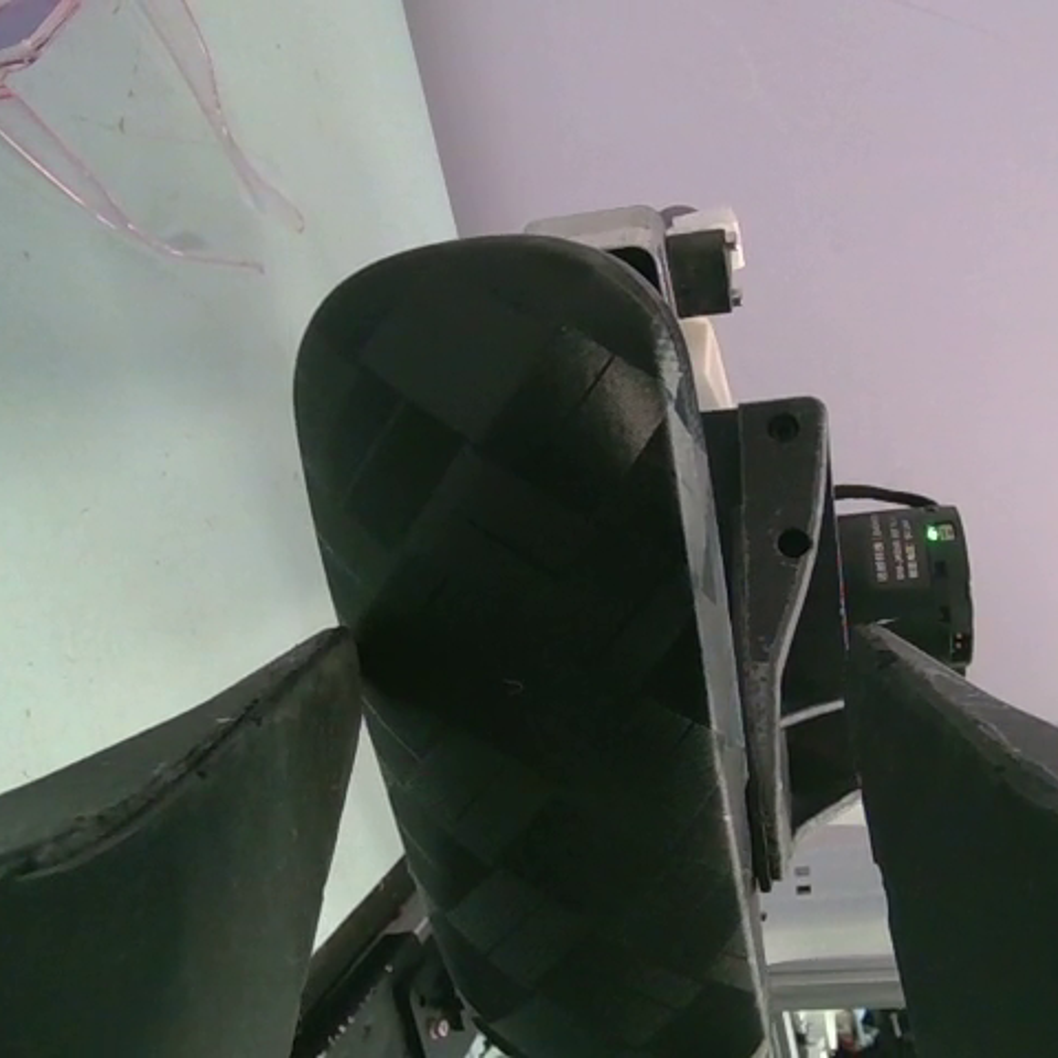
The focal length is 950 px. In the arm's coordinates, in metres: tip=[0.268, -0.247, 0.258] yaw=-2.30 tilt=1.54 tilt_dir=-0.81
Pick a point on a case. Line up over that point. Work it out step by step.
Case: at (532, 574)
Spot straight below the gripper: (601, 645)
Gap right in the picture: about -0.020 m
Gap up in the picture: about 0.002 m
Picture right, in the arm's axes = (cos(yaw), sin(yaw)) = (cos(-2.30), sin(-2.30)) = (-0.666, -0.746)
Picture up, in the arm's axes = (-sin(yaw), cos(yaw)) = (0.746, -0.666)
Move = gap right * picture right + gap up * picture up = -0.020 * (-0.666, -0.746) + 0.002 * (0.746, -0.666) = (0.015, 0.014) m
Target = tip + move = (0.268, -0.247) + (0.015, 0.014) = (0.283, -0.233) m
Distance to move = sqrt(0.015^2 + 0.014^2) = 0.021 m
Lined up before the move (within 0.02 m)? 0.021 >= 0.02, so no
